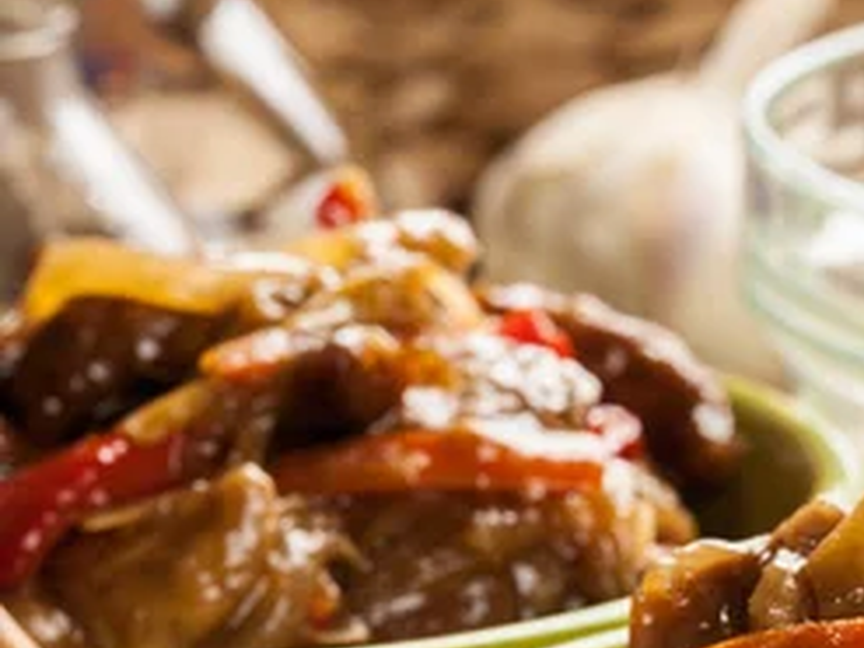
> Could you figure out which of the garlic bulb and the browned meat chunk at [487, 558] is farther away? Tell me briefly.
the garlic bulb
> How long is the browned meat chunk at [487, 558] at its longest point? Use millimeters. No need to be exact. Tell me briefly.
Roughly 41 millimeters at its longest.
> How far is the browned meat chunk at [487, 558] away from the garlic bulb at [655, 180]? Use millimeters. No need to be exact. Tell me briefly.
roughly 256 millimeters
